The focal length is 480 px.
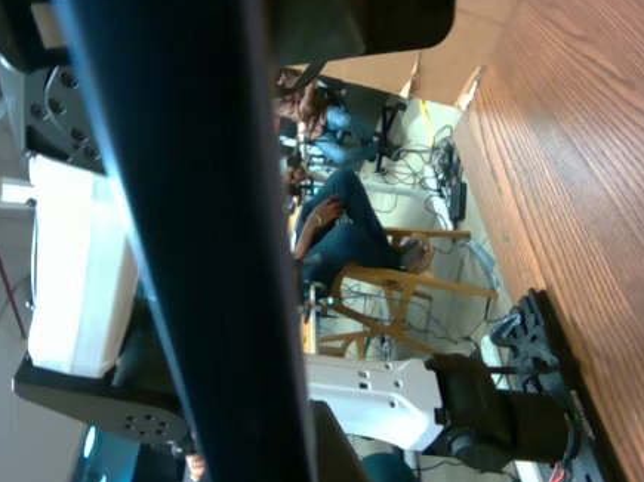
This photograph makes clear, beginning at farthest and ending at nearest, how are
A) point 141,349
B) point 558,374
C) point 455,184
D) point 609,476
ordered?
point 455,184, point 558,374, point 609,476, point 141,349

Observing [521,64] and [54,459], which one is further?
[54,459]

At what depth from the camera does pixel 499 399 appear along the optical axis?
1.355 ft

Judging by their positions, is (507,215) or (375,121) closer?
(507,215)

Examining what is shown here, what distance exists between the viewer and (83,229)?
22.8cm

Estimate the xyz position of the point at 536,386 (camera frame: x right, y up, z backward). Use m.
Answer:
(0.212, -0.144, -0.481)

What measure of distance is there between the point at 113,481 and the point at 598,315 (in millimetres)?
4383

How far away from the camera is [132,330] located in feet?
0.995

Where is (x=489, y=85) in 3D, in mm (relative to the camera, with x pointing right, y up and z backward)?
(259, 243, -759)

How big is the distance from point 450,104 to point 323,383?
613 millimetres

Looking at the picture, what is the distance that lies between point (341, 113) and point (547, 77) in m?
2.898

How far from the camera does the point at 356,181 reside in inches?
81.39

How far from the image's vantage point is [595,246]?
48.6cm

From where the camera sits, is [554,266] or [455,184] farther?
[455,184]

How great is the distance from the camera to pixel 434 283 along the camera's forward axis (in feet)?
6.645

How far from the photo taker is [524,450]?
413 mm

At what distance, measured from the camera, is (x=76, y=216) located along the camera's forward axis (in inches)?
8.86

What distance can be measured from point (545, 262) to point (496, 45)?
1.276 feet

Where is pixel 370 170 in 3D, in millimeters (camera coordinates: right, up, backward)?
(346, 505, -3473)

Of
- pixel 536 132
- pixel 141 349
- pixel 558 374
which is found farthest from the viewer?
pixel 536 132

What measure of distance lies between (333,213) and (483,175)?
132.4 centimetres

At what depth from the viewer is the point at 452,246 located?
7.928 feet

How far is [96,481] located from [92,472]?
0.266 ft
